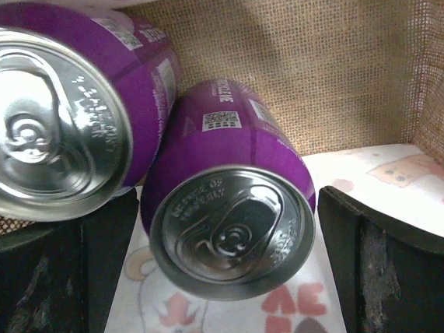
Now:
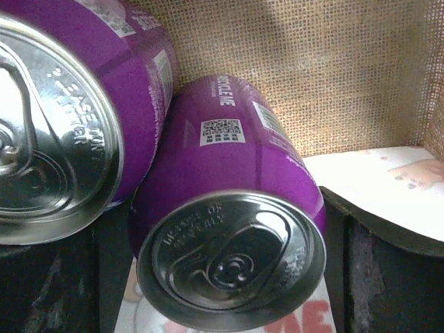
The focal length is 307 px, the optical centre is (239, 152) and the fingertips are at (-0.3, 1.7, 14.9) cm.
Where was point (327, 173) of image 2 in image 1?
[325, 170]
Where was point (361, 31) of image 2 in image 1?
[350, 36]
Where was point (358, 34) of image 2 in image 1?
[346, 39]
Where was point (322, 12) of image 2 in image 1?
[312, 20]
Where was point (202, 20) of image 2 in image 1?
[203, 30]
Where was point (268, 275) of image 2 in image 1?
[265, 244]
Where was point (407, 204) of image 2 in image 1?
[397, 194]
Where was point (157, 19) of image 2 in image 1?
[162, 31]
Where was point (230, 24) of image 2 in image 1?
[228, 33]
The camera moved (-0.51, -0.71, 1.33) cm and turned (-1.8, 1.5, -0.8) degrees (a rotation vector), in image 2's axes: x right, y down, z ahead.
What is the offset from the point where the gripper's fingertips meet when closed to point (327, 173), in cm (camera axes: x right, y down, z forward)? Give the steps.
In image 1: (325, 170)
Lens distortion: small
With the camera's turn undone = (325, 170) rotated by (1.8, -1.5, 0.8) degrees = (316, 161)
Shift in y = 161 - 173 = -12 px
Pixels from centre = 161 - 152 = 9 px
Depth = (focal length * move down - pixels from centre * move ahead) / shift = (307 * (-0.71) - 9 * 1.33) / (-12) = (-217.97 - 11.97) / (-12) = -229.94 / (-12) = 19.2 cm
Right of the camera = (x - centre x) * depth / focal length = (327 - 239) * 19.2 / 307 = 5.5 cm
Down from the camera = (y - centre y) * depth / focal length = (173 - 152) * 19.2 / 307 = 1.3 cm
From the fingertips = (right, down, depth) - fingertips = (5.5, 1.3, 19.2) - (-0.3, 1.7, 14.9) = (5.8, -0.4, 4.3) cm
If I closed now, would that point be between the fingertips? no
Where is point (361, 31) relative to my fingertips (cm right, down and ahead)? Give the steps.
In image 1: (350, 36)
Lens distortion: small
With the camera's turn undone = (350, 36) rotated by (1.8, -1.5, 0.8) degrees = (344, 27)
Shift in x = 344 - 361 = -17 px
Pixels from centre = 344 - 239 = 105 px
Depth = (focal length * move right - pixels from centre * move ahead) / shift = (307 * (-0.51) - 105 * 1.33) / (-17) = (-156.57 - 139.65) / (-17) = -296.22 / (-17) = 17.4 cm
Right of the camera ≈ 7.1 cm
Down from the camera ≈ -7.0 cm
From the fingertips = (right, down, depth) - fingertips = (7.1, -7.0, 17.4) - (-0.3, 1.7, 14.9) = (7.4, -8.7, 2.5) cm
If I closed now, would that point be between the fingertips? no
